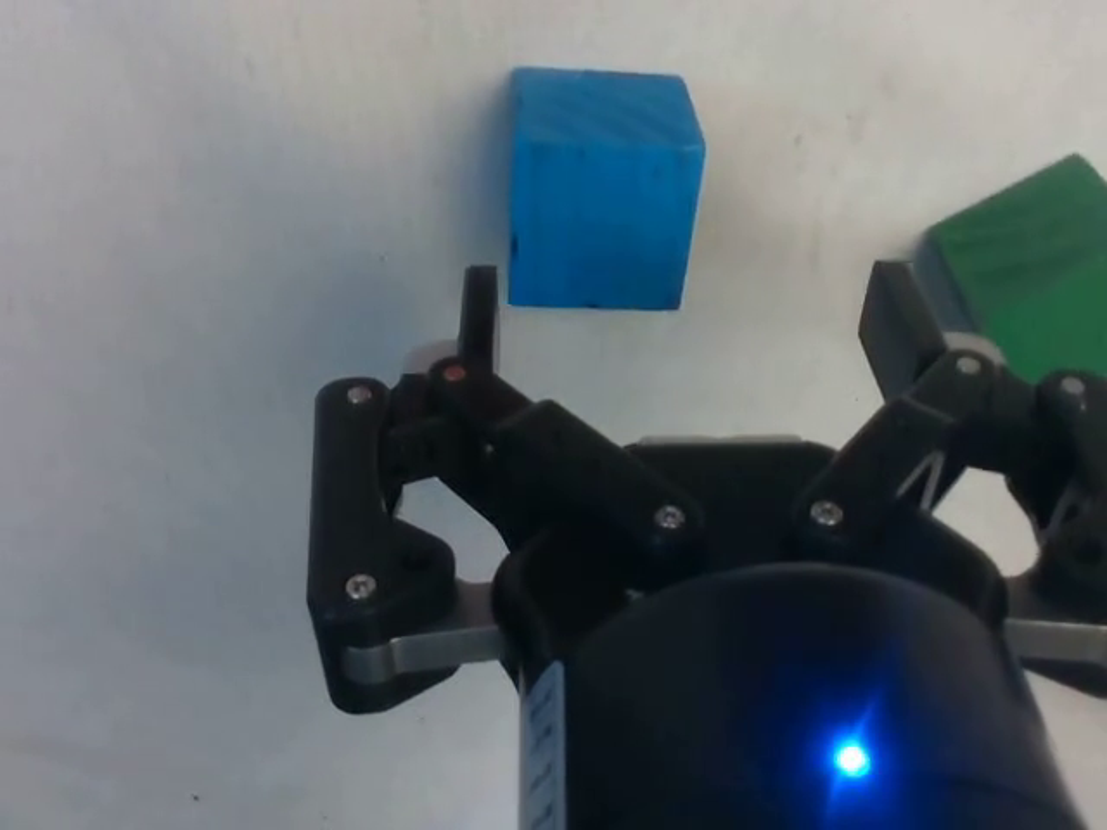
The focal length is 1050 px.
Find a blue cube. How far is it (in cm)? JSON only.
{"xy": [609, 142], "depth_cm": 26.9}
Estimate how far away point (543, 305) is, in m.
0.294
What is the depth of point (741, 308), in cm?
35.7
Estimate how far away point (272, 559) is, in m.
0.430
